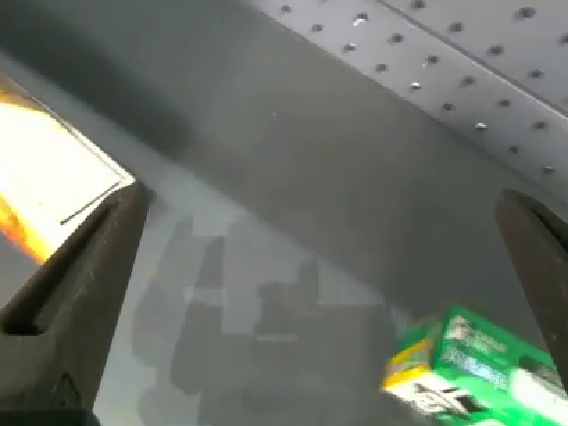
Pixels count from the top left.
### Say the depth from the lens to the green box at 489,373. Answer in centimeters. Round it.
18

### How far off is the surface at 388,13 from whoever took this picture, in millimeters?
268

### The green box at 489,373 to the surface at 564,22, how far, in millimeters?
172

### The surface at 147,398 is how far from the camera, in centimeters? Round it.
20

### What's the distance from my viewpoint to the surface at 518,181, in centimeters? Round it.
29

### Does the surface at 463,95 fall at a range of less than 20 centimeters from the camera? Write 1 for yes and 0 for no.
0

